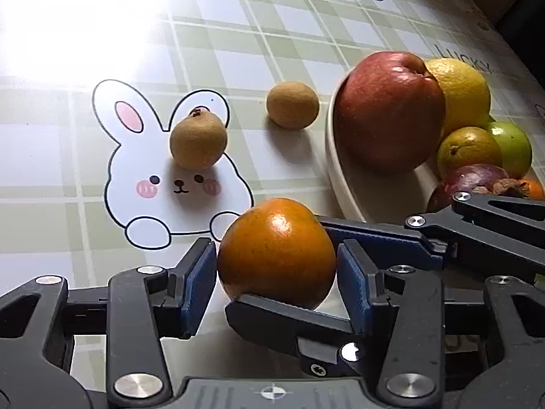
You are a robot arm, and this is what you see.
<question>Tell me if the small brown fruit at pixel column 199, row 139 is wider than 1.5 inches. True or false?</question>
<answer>False.</answer>
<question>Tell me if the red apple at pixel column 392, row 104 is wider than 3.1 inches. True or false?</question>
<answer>False.</answer>
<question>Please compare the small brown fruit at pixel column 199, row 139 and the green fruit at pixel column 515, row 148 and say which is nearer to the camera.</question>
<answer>The small brown fruit.</answer>
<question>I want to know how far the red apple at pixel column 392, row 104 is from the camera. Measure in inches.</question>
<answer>9.2 inches.</answer>
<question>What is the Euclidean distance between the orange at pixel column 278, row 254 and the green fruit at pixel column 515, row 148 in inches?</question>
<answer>8.7 inches.</answer>
